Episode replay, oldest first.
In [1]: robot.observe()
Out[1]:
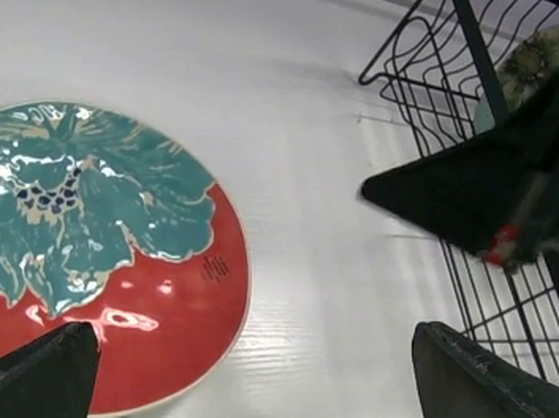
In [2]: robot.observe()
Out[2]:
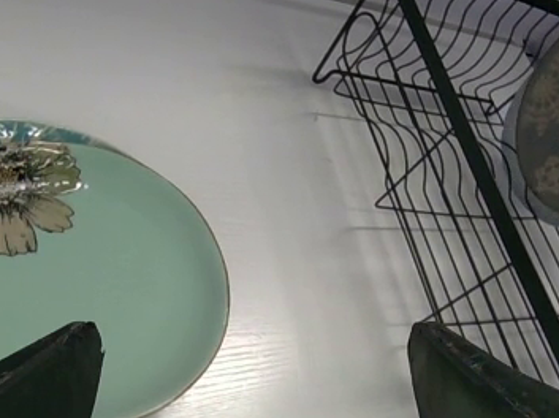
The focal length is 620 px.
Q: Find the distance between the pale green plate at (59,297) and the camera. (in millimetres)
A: Maybe 359 mm.
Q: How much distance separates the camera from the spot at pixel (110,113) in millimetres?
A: Approximately 493 mm.
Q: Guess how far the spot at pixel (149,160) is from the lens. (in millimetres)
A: Around 486 mm.
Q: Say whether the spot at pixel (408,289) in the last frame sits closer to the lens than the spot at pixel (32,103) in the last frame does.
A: no
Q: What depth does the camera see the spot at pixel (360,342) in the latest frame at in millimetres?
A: 491 mm or so.
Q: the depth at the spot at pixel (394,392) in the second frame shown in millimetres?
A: Looks like 480 mm.
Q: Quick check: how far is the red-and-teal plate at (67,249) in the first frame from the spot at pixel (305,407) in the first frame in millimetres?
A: It comes to 190 mm.
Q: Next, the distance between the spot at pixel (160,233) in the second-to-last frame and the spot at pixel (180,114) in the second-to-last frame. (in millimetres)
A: They're about 127 mm apart.
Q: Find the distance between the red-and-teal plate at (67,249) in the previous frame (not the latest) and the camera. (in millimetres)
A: Looks like 373 mm.
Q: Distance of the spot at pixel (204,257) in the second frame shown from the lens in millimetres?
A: Somewhere near 404 mm.
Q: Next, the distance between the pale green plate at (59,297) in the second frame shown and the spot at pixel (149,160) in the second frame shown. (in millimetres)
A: approx 157 mm
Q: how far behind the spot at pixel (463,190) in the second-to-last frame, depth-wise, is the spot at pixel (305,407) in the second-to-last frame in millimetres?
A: My estimate is 117 mm.
